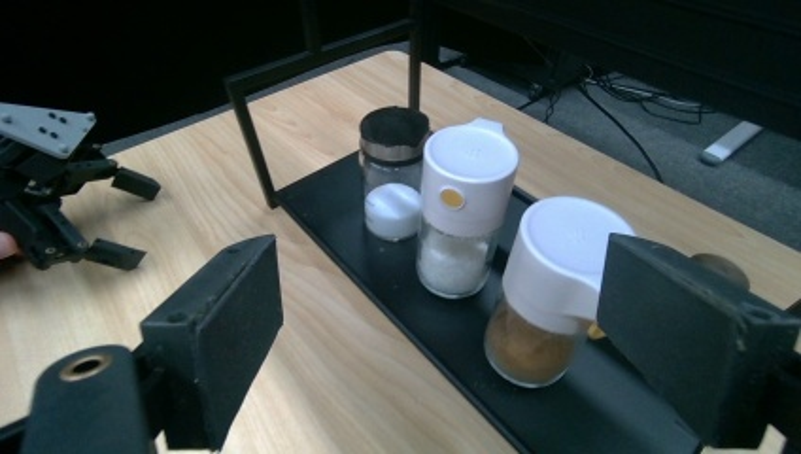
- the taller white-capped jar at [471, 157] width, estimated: 5.4 cm
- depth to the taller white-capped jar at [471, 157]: 25.3 cm
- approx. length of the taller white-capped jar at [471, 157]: 13.6 cm
